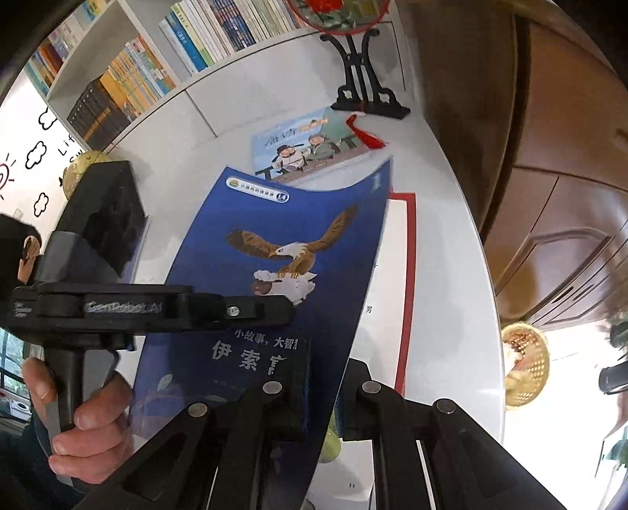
- camera range to the white bookshelf at (154, 120): 462 mm
- the cartoon picture book at (306, 150) distance from viewpoint: 332 mm
- farther target (the red-bordered book at (405, 274), the black ornament stand at (365, 93)): the black ornament stand
- extra depth of the spot at pixel (438, 190) over the spot at pixel (276, 395): 167 mm
- the spot at pixel (356, 459) distance from viewpoint: 150 mm
